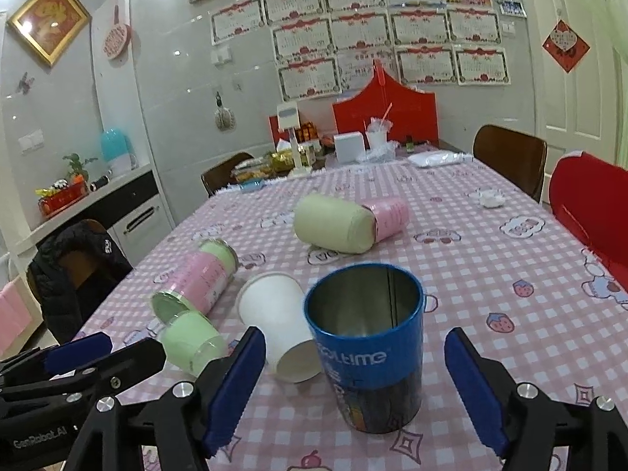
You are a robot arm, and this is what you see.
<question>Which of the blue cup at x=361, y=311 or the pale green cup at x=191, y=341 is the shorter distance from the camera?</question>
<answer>the blue cup</answer>
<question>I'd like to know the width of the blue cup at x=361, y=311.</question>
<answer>57 millimeters</answer>
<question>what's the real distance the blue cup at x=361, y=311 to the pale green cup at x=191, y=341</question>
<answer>161 millimeters</answer>
